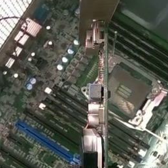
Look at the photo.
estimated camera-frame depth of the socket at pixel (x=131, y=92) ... 14.0in
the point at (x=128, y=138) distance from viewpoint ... 13.7in
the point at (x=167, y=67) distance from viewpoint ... 14.0in
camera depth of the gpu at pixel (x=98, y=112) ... 5.8in
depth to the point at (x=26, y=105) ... 14.0in
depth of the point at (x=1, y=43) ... 12.5in
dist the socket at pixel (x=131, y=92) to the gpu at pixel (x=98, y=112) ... 8.4in
